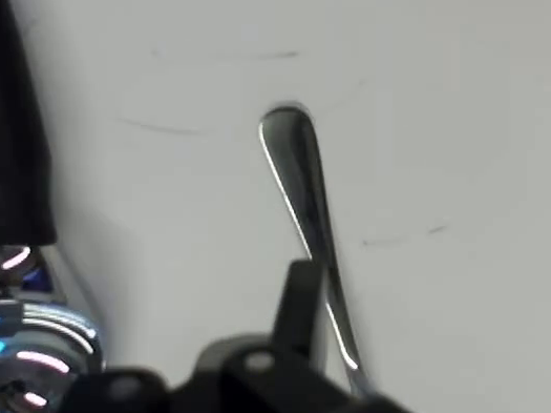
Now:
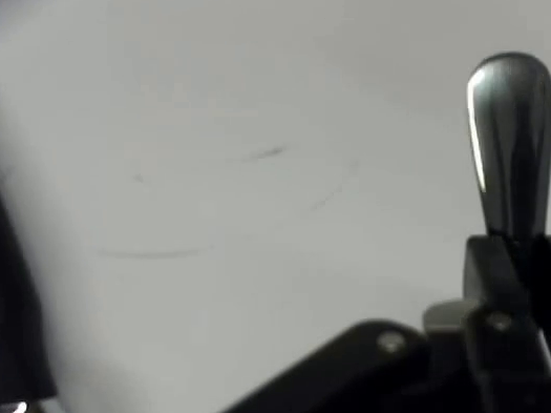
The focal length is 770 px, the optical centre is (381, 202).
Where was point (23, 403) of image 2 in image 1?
[26, 247]
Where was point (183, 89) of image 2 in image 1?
out of view
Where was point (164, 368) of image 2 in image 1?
[154, 233]
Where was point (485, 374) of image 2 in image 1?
on the gripper
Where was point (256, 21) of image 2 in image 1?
out of view
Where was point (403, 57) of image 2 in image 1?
out of view
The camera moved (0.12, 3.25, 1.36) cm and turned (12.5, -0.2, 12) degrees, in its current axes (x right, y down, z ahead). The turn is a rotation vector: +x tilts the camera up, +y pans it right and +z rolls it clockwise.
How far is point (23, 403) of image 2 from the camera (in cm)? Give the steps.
Same point in image 1: (26, 247)
Lens distortion: small
Corrected for the turn = (26, 247) rotated by (-12.5, 0.2, -12) degrees = (48, 497)
Disparity in y = 497 - 403 = 94 px
Pixels from centre = 497 - 202 = 295 px
Depth = (focal length * move down - pixels from centre * move ahead) / disparity = (770 * 3.25 - 295 * 1.36) / 94 = (2502.5 - 401.2) / 94 = 2101.3 / 94 = 22.4 cm
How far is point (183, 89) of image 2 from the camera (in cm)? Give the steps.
Same point in image 1: out of view, so can't triangulate
Estimated depth ≈ 25.5 cm
